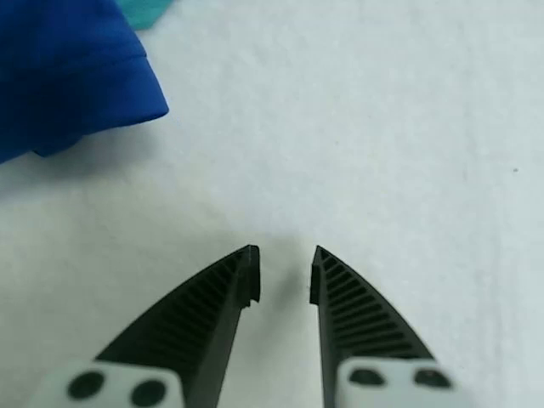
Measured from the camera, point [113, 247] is 0.16 meters away.
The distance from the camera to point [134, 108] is 0.15 meters.
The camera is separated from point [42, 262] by 0.16 meters.
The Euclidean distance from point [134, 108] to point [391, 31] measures 0.11 meters.
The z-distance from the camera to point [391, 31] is 0.16 meters.
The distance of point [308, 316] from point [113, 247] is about 0.08 meters.
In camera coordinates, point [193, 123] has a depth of 0.16 meters.
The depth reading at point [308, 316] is 0.16 meters.
